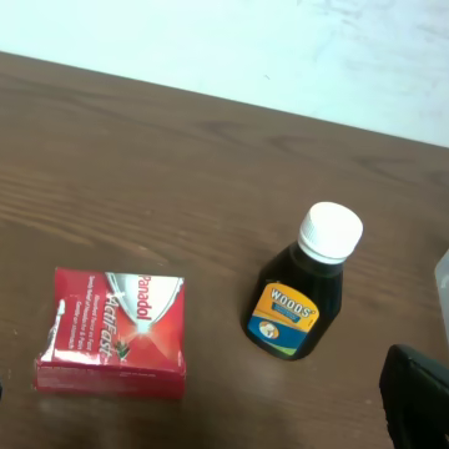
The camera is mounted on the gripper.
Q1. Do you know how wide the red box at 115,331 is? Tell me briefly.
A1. Maybe 3.0 inches.

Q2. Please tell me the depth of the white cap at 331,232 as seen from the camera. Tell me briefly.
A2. I'd say 8.4 inches.

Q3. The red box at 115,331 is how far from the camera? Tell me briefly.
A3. It's about 9.4 inches away.

